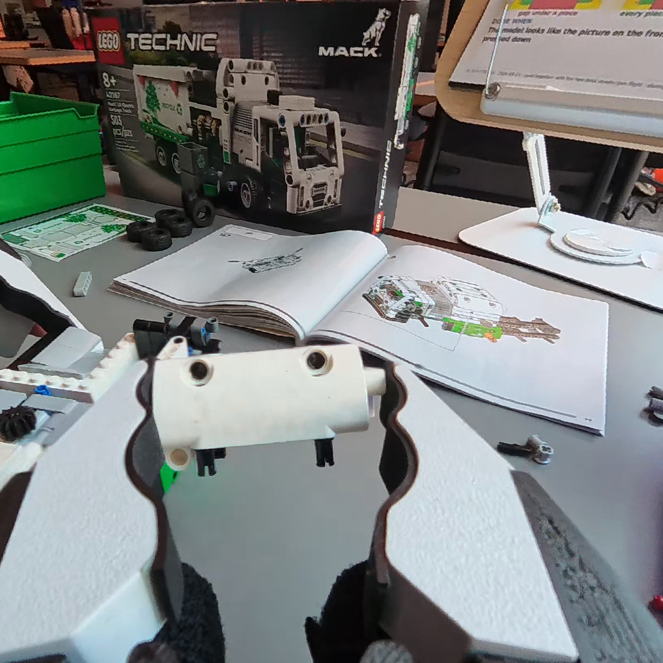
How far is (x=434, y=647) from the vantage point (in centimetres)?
6.1

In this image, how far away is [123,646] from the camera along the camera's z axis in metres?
0.057

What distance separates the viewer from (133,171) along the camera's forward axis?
596 millimetres

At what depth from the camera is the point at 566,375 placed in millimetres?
317

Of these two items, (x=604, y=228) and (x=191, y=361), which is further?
(x=604, y=228)

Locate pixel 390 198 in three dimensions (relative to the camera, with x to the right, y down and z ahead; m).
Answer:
(0.054, -0.128, 0.515)

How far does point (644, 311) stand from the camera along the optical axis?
406 millimetres

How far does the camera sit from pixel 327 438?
5.03 inches

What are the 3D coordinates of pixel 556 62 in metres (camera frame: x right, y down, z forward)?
(0.164, -0.195, 0.416)

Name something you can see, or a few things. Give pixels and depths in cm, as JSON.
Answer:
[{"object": "open paper instruction booklet", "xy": [409, 315], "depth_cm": 35.2}]

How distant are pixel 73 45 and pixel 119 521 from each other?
5.922 m

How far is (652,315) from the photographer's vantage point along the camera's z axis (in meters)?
0.400

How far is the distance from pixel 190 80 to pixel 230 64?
0.054 m

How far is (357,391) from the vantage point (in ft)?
0.396

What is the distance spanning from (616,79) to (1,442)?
1.473 ft

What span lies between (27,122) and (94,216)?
0.357 ft
